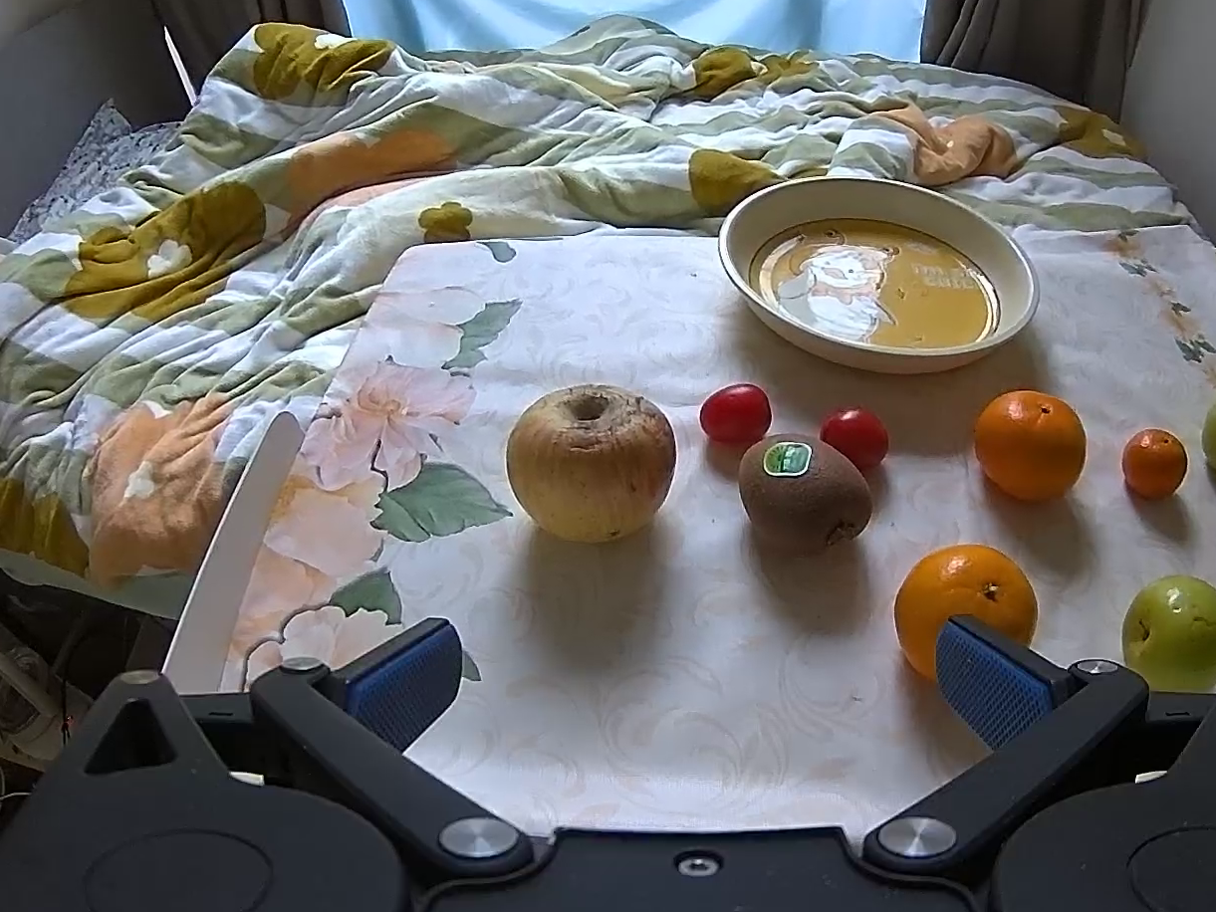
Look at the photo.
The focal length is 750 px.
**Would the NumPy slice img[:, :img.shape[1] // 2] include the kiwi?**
no

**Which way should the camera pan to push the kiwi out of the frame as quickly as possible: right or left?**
left

